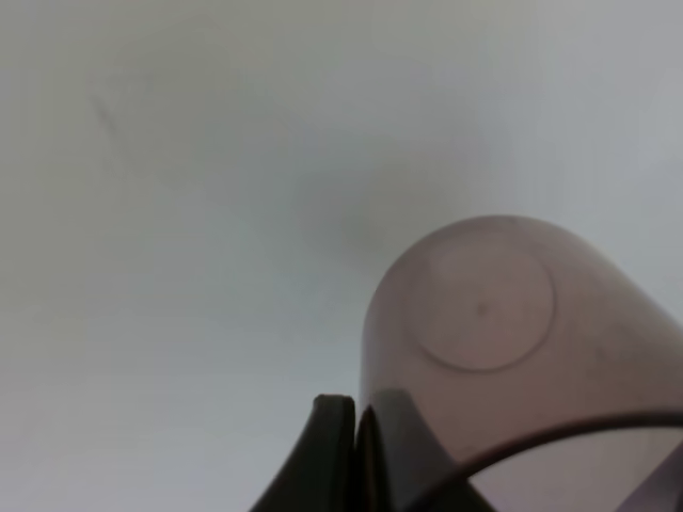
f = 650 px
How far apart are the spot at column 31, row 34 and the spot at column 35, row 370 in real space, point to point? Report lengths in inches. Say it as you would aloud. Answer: Four inches
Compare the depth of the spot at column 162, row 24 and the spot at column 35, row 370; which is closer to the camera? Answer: The spot at column 162, row 24
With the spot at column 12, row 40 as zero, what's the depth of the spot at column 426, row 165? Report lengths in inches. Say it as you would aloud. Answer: One inch
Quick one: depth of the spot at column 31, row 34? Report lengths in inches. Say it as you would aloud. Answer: Seven inches
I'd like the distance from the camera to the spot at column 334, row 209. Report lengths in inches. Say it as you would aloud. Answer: Eight inches
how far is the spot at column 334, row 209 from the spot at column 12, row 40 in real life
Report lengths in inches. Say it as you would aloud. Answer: Four inches
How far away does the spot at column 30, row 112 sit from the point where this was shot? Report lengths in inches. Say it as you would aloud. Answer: Seven inches
